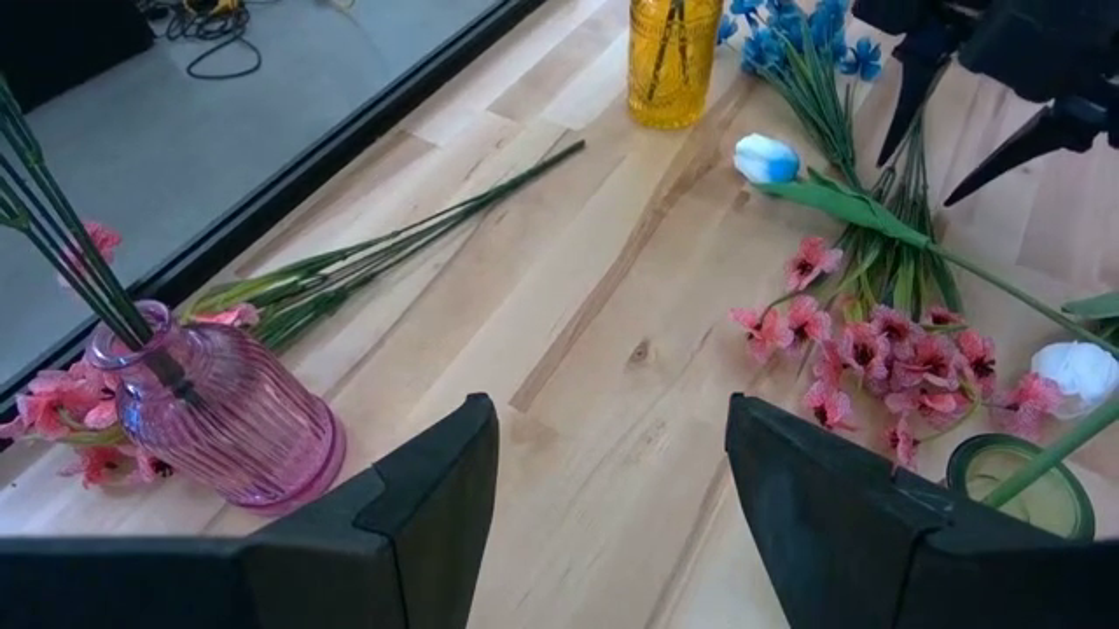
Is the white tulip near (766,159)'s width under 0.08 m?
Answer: Yep
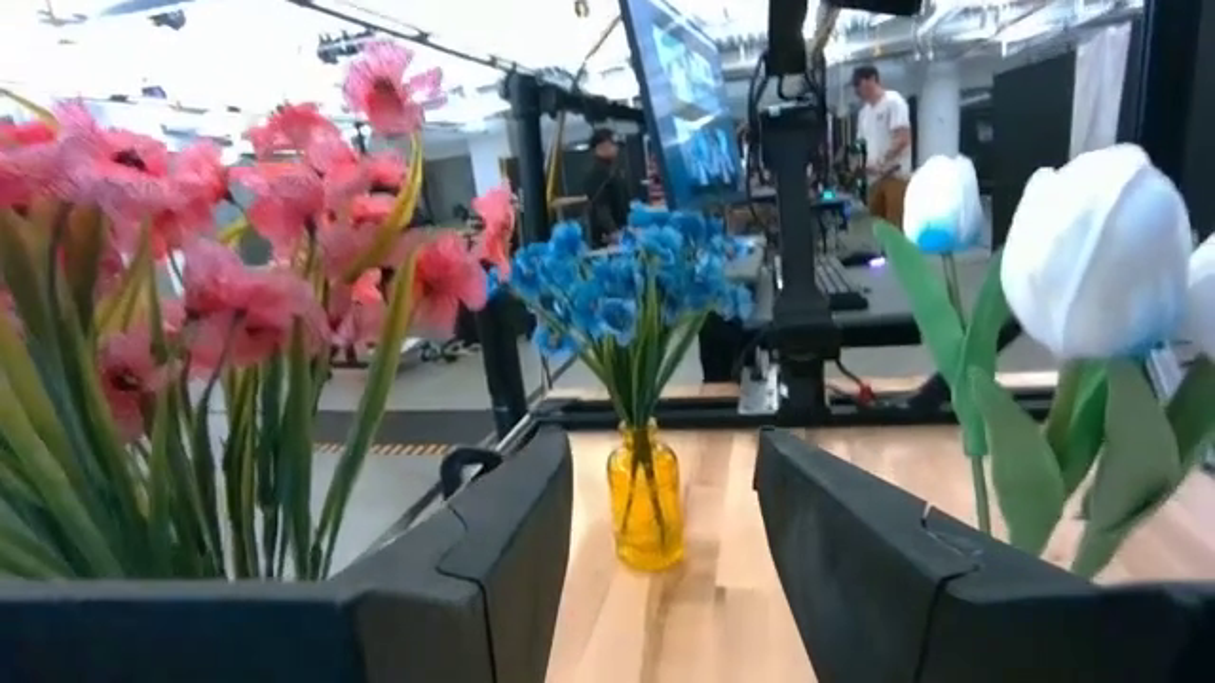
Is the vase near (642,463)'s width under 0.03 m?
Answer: Nope
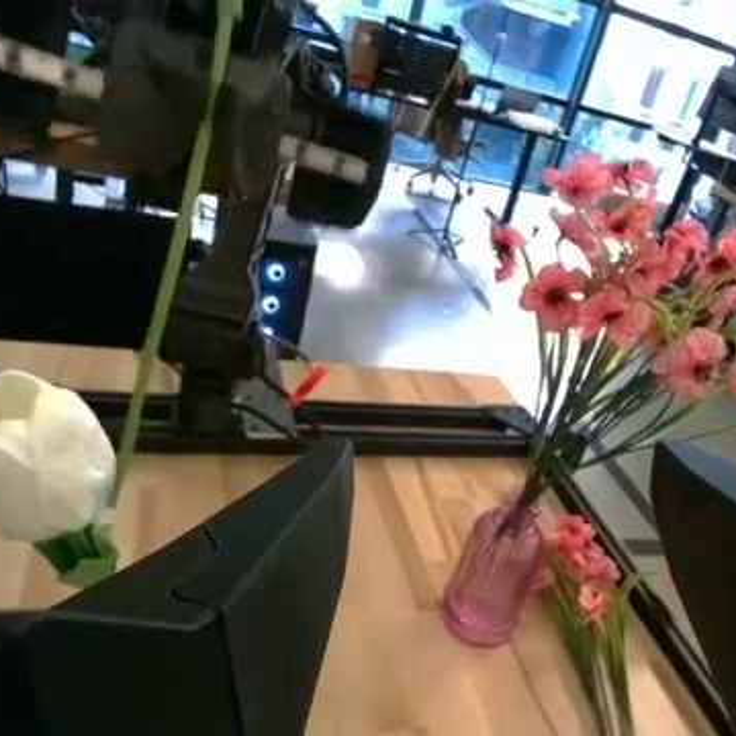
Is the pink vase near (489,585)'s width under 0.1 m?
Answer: Yep
